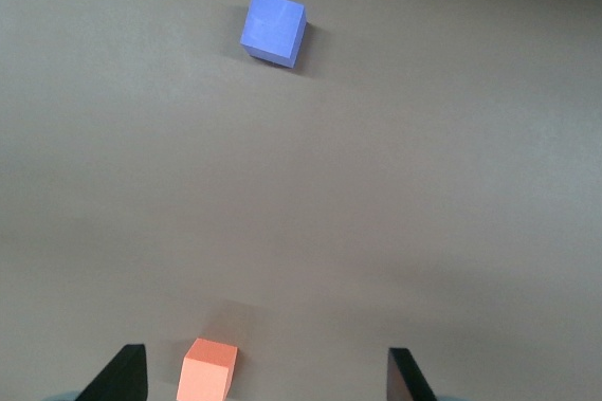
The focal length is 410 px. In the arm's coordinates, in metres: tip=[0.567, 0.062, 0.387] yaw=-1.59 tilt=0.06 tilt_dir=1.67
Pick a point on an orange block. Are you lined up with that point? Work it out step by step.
Orange block: at (208, 362)
Going straight down, the gripper lands at: (303, 215)
Offset right in the picture: about -0.123 m
Offset up in the picture: about -0.188 m
Picture right, in the arm's axes = (cos(yaw), sin(yaw)) = (cos(-1.59), sin(-1.59)) = (-0.019, -1.000)
Picture up, in the arm's axes = (-sin(yaw), cos(yaw)) = (1.000, -0.019)
Move = offset right * picture right + offset up * picture up = -0.123 * (-0.019, -1.000) + (-0.188) * (1.000, -0.019) = (-0.186, 0.127) m
Goal = tip + move = (0.567, 0.062) + (-0.186, 0.127) = (0.381, 0.189) m
Distance to move = sqrt((-0.186)^2 + 0.127^2) = 0.225 m
Lined up (within 0.02 m)? 0.225 >= 0.02, so no
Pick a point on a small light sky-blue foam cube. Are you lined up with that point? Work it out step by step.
Small light sky-blue foam cube: at (272, 34)
Going straight down, the gripper lands at: (303, 215)
Offset right in the picture: about -0.032 m
Offset up in the picture: about 0.215 m
Picture right, in the arm's axes = (cos(yaw), sin(yaw)) = (cos(-1.59), sin(-1.59)) = (-0.019, -1.000)
Picture up, in the arm's axes = (-sin(yaw), cos(yaw)) = (1.000, -0.019)
Move = offset right * picture right + offset up * picture up = -0.032 * (-0.019, -1.000) + 0.215 * (1.000, -0.019) = (0.216, 0.028) m
Goal = tip + move = (0.567, 0.062) + (0.216, 0.028) = (0.783, 0.090) m
Distance to move = sqrt(0.216^2 + 0.028^2) = 0.218 m
Lined up (within 0.02 m)? 0.218 >= 0.02, so no
